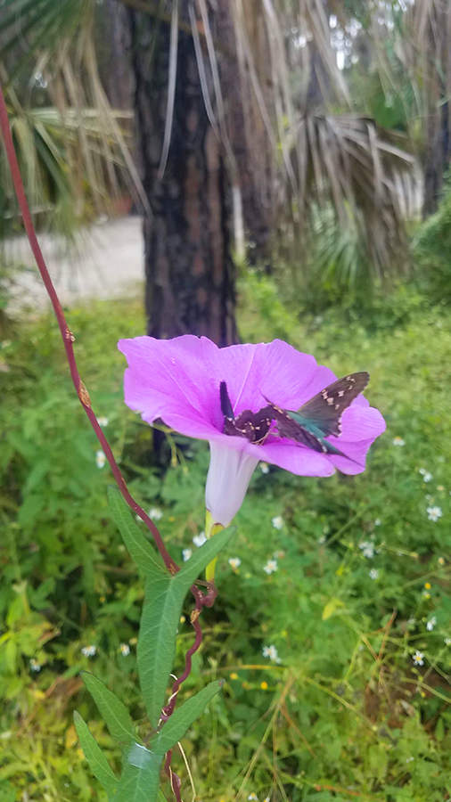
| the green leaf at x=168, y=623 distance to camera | 6.9 inches |
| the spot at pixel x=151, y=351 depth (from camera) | 7.2 inches |
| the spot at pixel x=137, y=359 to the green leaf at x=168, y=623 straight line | 3.3 inches |
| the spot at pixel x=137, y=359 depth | 7.0 inches |
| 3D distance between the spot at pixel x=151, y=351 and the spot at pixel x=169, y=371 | 0.3 inches |
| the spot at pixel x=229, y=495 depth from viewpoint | 7.6 inches |
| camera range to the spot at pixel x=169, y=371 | 7.3 inches |
